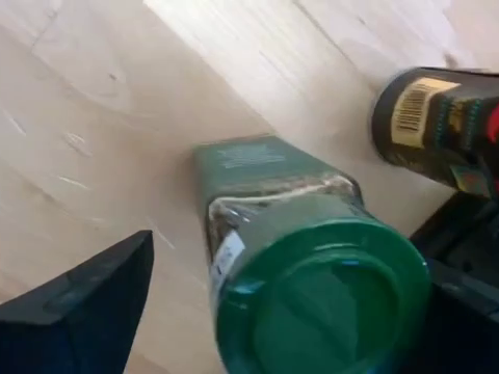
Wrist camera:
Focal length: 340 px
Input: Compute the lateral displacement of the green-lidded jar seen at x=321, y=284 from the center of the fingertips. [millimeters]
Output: 9 right
